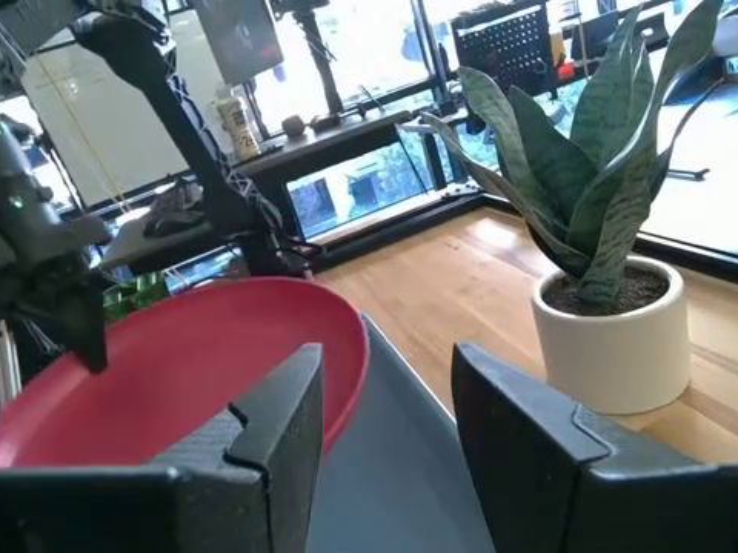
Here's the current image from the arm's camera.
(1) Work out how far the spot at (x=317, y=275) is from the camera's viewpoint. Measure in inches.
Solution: 30.5 in.
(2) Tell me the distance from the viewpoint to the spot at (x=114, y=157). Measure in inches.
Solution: 125.3 in.
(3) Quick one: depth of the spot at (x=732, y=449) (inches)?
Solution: 11.7 in.
